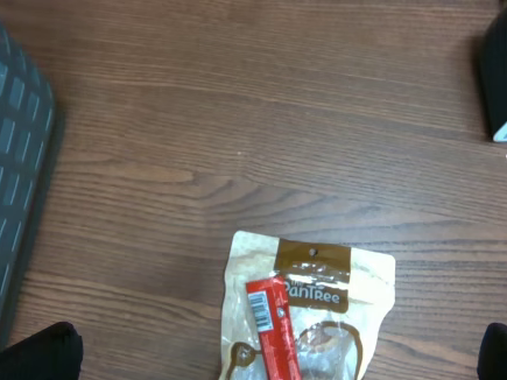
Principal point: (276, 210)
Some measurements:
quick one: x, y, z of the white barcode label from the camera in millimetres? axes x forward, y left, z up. (327, 16, -75)
